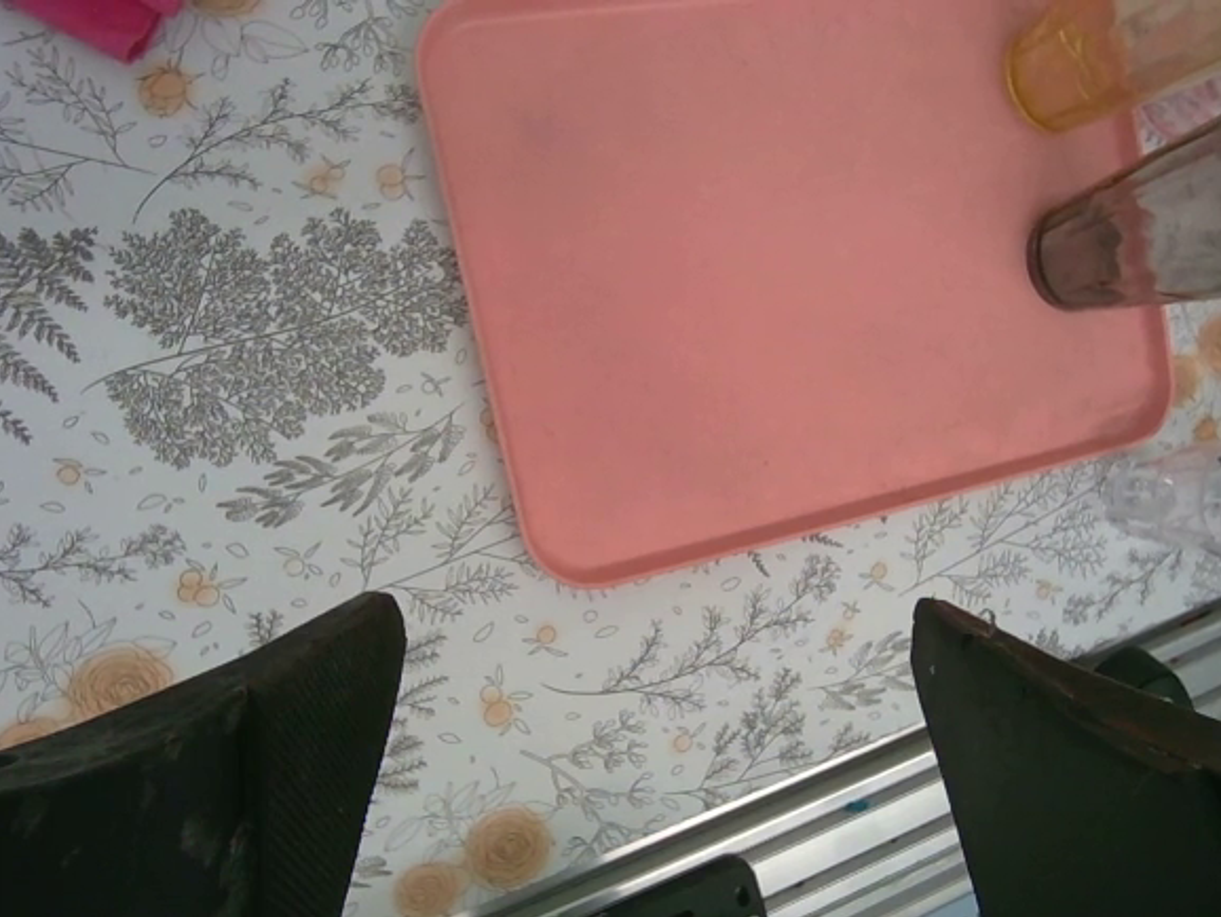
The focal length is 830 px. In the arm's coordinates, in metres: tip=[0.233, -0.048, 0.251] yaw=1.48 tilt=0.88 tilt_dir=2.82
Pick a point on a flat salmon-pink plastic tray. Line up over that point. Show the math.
Flat salmon-pink plastic tray: pixel (803, 275)
Spot straight below the gripper: (522, 537)
Offset right in the picture: about 0.141 m
Offset up in the picture: about 0.128 m
Picture right, in the arm's axes = (cos(yaw), sin(yaw)) = (cos(1.48), sin(1.48)) = (0.091, 0.996)
Picture up, in the arm's axes = (-sin(yaw), cos(yaw)) = (-0.996, 0.091)
Move = offset right * picture right + offset up * picture up = 0.141 * (0.091, 0.996) + 0.128 * (-0.996, 0.091) = (-0.115, 0.152) m
Goal = tip + move = (0.233, -0.048) + (-0.115, 0.152) = (0.118, 0.104) m
Length of the move = sqrt((-0.115)^2 + 0.152^2) = 0.191 m
Lined up already (within 0.02 m)? 0.191 >= 0.02, so no
